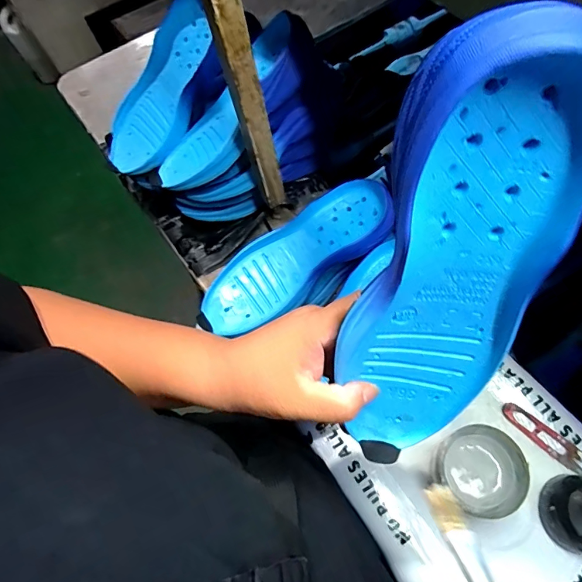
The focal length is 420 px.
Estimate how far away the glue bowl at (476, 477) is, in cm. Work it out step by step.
Endpoints: (434, 471), (529, 471)
Actual size ~ 9.4 cm
Apparent size = 529 - 434 = 95 px
Depth = focal length * actual size / apparent size = 420 * 9.4 / 95 = 41.6 cm
